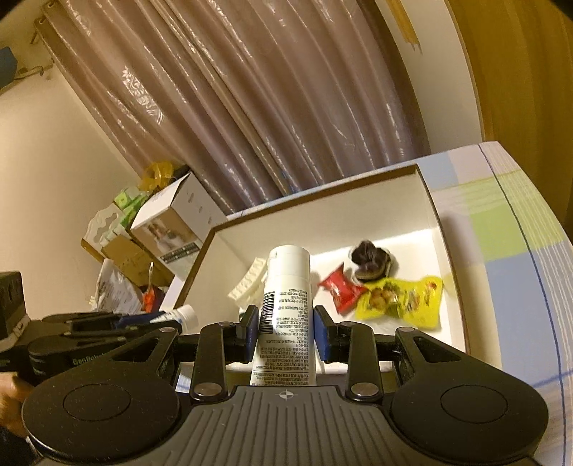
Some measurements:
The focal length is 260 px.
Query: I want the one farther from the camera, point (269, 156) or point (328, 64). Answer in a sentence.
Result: The farther one is point (269, 156).
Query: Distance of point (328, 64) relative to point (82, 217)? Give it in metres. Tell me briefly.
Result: Somewhere around 1.771 meters.
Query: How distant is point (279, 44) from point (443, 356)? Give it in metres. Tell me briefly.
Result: 1.417 meters
